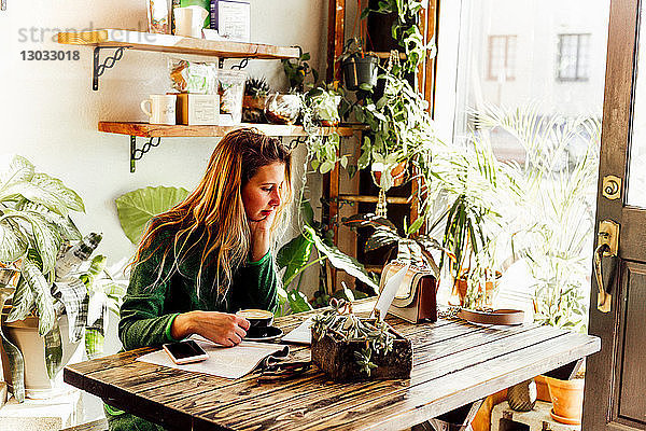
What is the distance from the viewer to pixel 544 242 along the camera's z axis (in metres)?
3.35

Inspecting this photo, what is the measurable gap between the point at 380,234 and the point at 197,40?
1.13 meters

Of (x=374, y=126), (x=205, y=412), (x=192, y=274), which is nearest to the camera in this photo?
(x=205, y=412)

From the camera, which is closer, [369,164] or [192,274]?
[192,274]

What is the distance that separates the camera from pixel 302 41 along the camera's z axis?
389cm

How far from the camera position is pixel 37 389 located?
2.78 metres

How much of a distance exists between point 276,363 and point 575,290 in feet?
5.73

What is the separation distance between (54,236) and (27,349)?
0.40 meters

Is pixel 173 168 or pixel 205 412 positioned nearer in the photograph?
pixel 205 412

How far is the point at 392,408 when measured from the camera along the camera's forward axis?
177 cm

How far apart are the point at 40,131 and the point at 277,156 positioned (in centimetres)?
109

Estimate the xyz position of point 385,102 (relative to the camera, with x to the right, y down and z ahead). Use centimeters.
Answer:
(29, -51, 373)

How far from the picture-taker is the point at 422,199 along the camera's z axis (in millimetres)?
3877

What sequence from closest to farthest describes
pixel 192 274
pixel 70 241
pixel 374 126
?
1. pixel 192 274
2. pixel 70 241
3. pixel 374 126

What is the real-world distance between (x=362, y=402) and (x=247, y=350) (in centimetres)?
44

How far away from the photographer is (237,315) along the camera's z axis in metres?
2.27

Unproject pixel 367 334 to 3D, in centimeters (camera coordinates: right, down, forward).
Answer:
(11, 29, 199)

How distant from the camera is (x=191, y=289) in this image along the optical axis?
7.67 ft

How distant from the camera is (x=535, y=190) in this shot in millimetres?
3418

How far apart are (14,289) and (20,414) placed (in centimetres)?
41

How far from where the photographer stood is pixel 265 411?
1.73 meters

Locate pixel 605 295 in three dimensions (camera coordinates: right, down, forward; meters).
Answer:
(1.09, 0.31, 3.16)

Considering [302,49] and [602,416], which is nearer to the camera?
[602,416]
